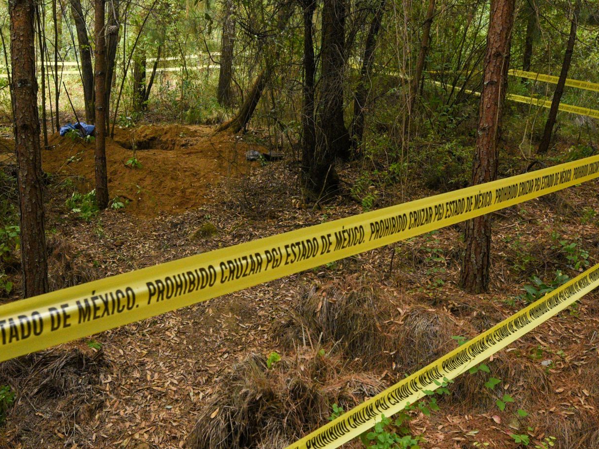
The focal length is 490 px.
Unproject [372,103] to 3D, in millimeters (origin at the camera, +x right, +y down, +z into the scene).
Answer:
(1192, -1977, 8111)

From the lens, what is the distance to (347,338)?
14.8 feet

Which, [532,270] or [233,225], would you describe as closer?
[532,270]

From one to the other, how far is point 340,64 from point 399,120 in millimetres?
1574

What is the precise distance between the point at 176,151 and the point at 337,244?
8226 mm

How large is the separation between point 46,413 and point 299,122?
576cm

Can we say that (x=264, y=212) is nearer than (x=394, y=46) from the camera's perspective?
No

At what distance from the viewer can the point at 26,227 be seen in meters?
4.53

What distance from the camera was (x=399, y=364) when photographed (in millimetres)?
4271

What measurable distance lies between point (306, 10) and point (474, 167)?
12.4 feet

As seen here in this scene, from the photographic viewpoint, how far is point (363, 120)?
8.47 meters

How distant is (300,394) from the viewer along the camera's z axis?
11.5ft

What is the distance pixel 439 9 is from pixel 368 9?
102 cm

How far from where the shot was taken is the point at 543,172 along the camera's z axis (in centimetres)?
344

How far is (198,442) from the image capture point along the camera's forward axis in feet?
11.0

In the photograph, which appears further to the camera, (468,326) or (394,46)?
(394,46)

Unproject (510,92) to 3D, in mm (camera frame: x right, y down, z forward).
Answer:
(4651, -2903, 10870)

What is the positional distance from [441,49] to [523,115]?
2594 mm

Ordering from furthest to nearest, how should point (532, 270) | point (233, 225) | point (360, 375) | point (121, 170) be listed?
1. point (121, 170)
2. point (233, 225)
3. point (532, 270)
4. point (360, 375)

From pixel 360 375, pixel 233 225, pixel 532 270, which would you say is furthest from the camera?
pixel 233 225

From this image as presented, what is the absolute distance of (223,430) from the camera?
129 inches

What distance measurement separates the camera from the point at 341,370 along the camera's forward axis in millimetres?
4048

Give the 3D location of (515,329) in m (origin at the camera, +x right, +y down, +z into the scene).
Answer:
(1.64, 0.80, 3.74)
